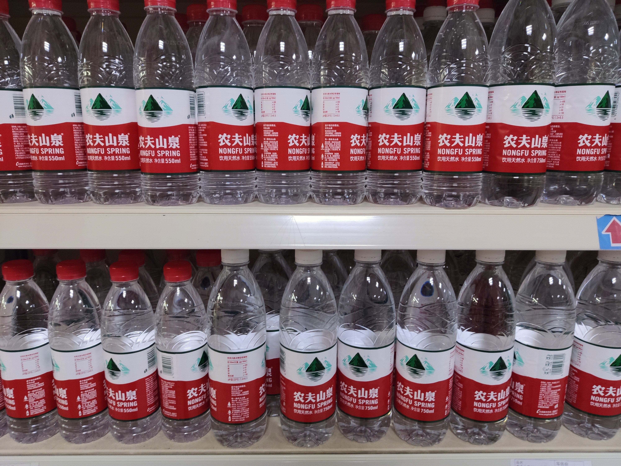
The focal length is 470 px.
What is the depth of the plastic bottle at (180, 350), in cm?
60.6
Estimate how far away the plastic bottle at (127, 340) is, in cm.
59.6
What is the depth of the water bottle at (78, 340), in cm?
59.8
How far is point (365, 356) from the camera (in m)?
0.557
